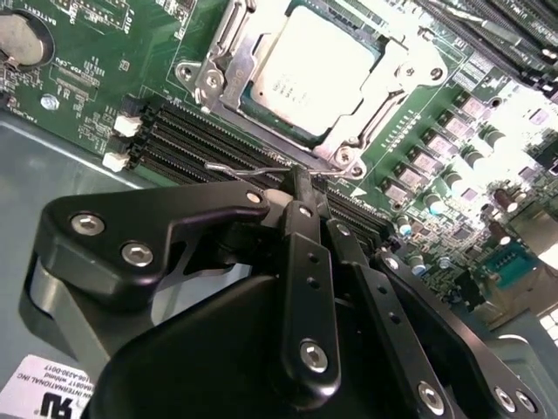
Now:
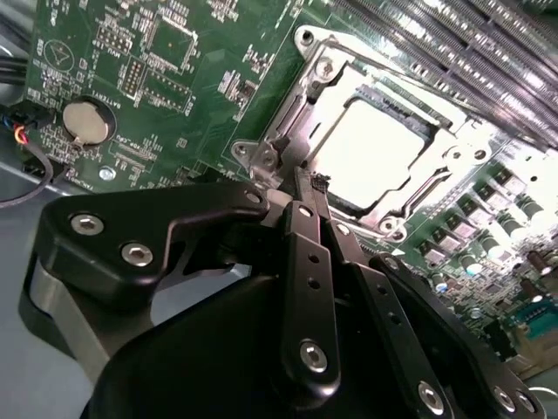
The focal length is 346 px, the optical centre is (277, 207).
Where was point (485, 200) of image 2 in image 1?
[444, 126]
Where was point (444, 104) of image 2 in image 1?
[394, 13]
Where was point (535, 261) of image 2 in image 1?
[502, 199]
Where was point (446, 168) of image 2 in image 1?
[402, 90]
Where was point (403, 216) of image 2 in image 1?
[359, 146]
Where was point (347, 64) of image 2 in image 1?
out of view
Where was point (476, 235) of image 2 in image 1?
[439, 170]
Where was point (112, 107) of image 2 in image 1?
[48, 24]
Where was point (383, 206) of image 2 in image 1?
[337, 134]
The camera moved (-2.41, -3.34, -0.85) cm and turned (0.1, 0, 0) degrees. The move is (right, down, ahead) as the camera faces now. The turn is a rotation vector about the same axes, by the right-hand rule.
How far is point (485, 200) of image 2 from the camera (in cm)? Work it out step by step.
Same point in image 1: (444, 126)
Lens distortion: small
With the camera's turn undone = (444, 126) rotated by (-0.1, 0, 0) degrees = (444, 127)
Shift in y = 127 - 200 = -73 px
Pixels from centre = 127 - 207 = -80 px
Depth = (focal length · move down - pixels from centre · move ahead) / shift = (346 · (-3.34) - (-80) · (-0.85)) / (-73) = (-1155.64 - 68) / (-73) = -1223.64 / (-73) = 16.8 cm
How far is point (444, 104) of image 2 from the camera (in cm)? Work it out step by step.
Same point in image 1: (394, 13)
Lens distortion: small
With the camera's turn undone = (394, 13) rotated by (-0.1, 0, 0) degrees = (394, 14)
Shift in y = 14 - 104 = -90 px
Pixels from centre = 14 - 207 = -193 px
Depth = (focal length · move down - pixels from centre · move ahead) / shift = (346 · (-3.34) - (-193) · (-0.85)) / (-90) = (-1155.64 - 164.05) / (-90) = -1319.69 / (-90) = 14.7 cm
